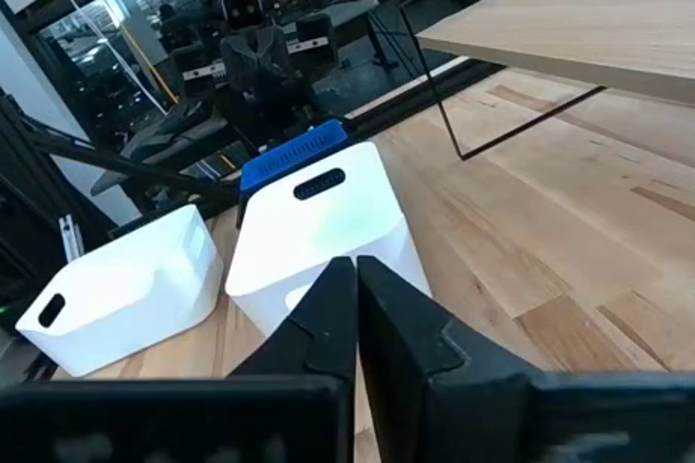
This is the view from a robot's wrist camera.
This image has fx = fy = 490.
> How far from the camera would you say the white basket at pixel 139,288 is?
It's roughly 48.5 centimeters from the lens.
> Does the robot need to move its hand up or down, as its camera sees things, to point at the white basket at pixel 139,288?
That's a move down.
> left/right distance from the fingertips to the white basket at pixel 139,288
It's 18.4 centimeters left.
